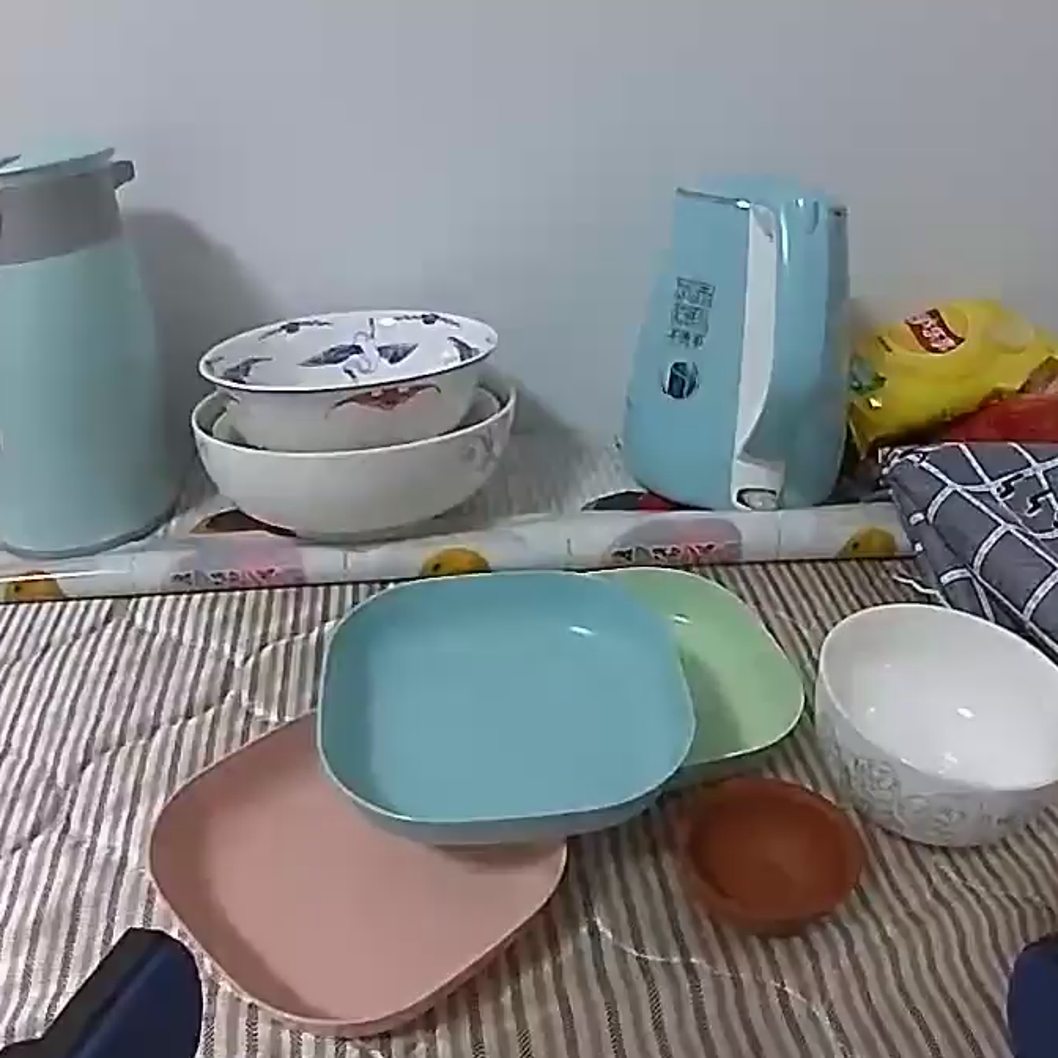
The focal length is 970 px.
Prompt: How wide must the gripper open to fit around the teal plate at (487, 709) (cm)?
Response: Best guess: 14.4 cm.

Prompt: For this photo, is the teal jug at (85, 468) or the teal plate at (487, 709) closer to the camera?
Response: Looks like the teal plate.

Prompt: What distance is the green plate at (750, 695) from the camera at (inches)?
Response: The depth is 18.1 in.

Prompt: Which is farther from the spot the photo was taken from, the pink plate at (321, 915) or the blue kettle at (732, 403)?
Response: I think the blue kettle.

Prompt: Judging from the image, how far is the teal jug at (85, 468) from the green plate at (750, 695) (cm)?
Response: 40.1 cm or so.

